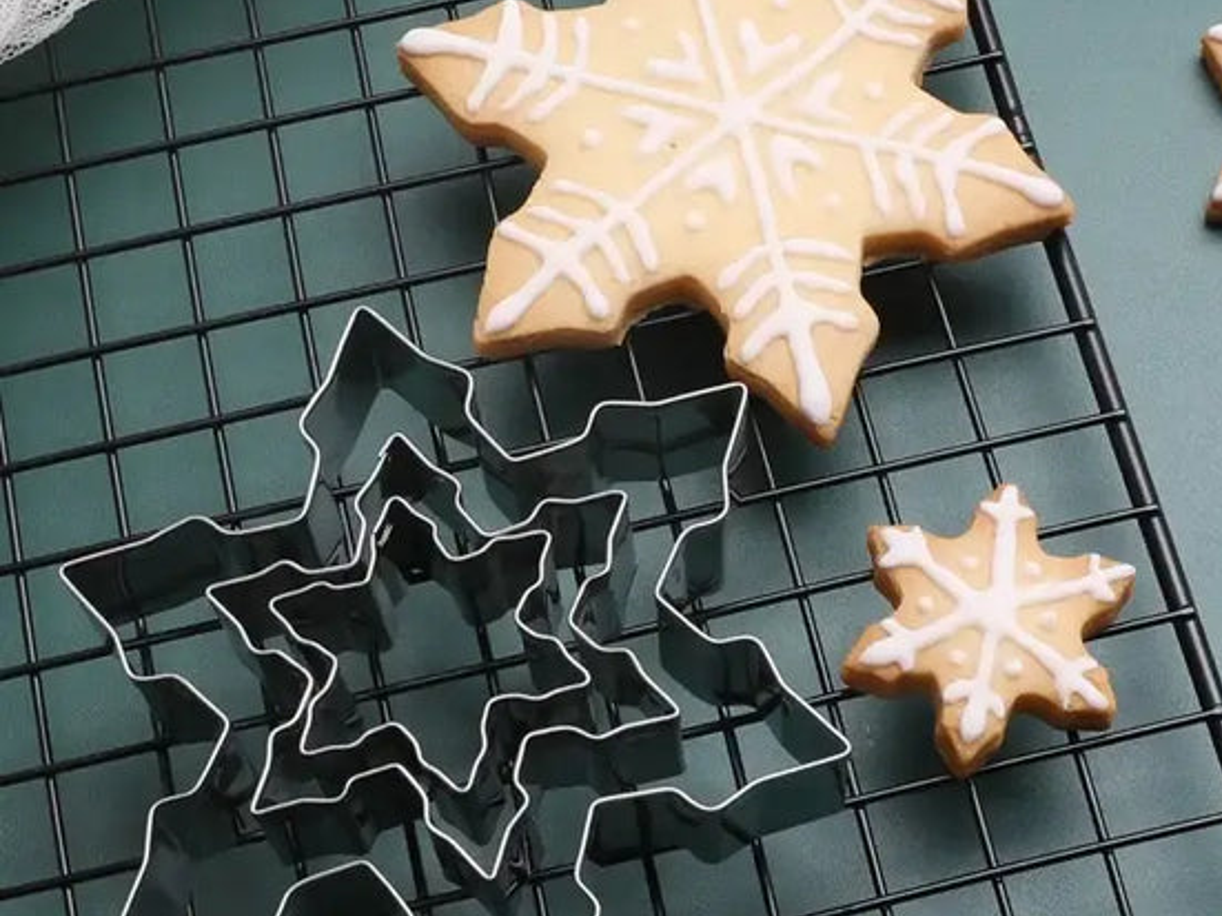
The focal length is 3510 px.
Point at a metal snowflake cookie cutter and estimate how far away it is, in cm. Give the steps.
Position in the image: (402, 775)
Endpoints: (149, 815), (721, 548)
Size in the image = √((721 - 149)² + (815 - 548)²) = 631 px
True size ≈ 8.0 cm
Distance = focal length · true size / size in the image = 3510 · 8.0 / 631 = 44.5 cm
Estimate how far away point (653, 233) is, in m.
0.460
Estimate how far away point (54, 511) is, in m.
0.481
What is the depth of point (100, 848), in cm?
46.0
